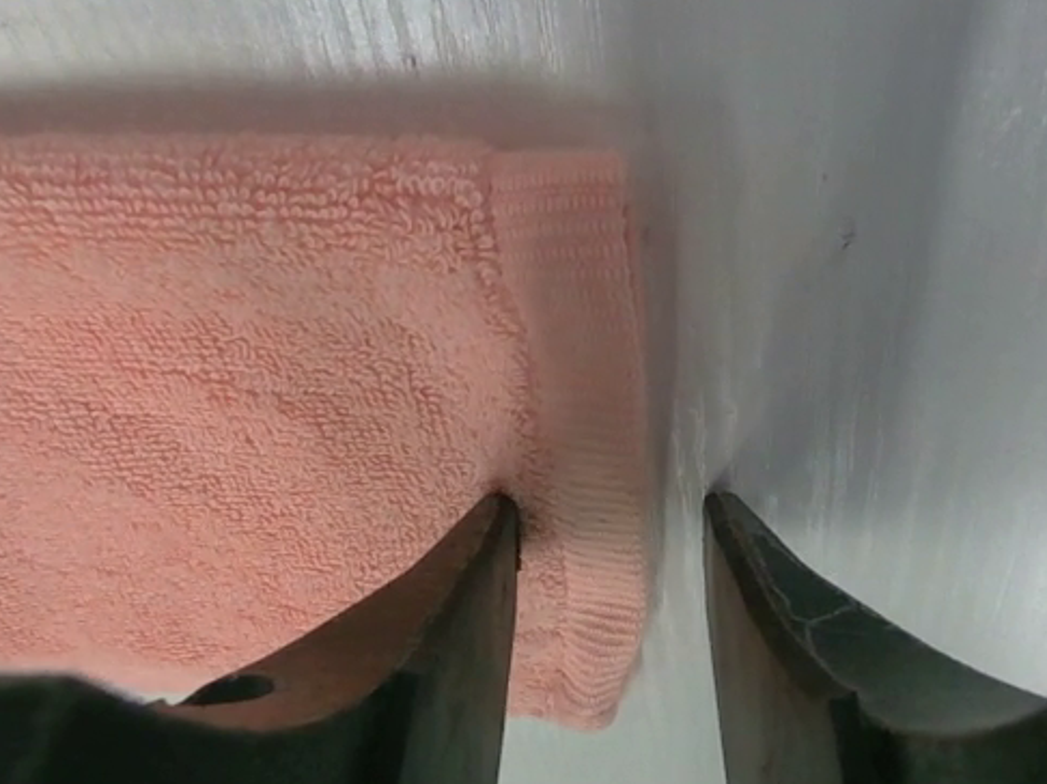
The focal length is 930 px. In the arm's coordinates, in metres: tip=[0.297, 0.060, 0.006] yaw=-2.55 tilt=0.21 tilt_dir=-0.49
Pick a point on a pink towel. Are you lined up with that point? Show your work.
Pink towel: at (136, 375)
Spot straight below the gripper: (608, 510)
Offset right in the picture ≈ -0.070 m
Offset up in the picture ≈ 0.025 m
Picture right, in the arm's axes = (cos(yaw), sin(yaw)) = (cos(-2.55), sin(-2.55)) = (-0.830, -0.558)
Picture up, in the arm's axes = (-sin(yaw), cos(yaw)) = (0.558, -0.830)
Move = offset right × picture right + offset up × picture up = -0.070 × (-0.830, -0.558) + 0.025 × (0.558, -0.830) = (0.072, 0.018) m
Goal = tip + move = (0.297, 0.060) + (0.072, 0.018) = (0.369, 0.078) m
Length of the move = √(0.072² + 0.018²) = 0.074 m
Lined up (within 0.02 m)? 0.074 ≥ 0.02, so no
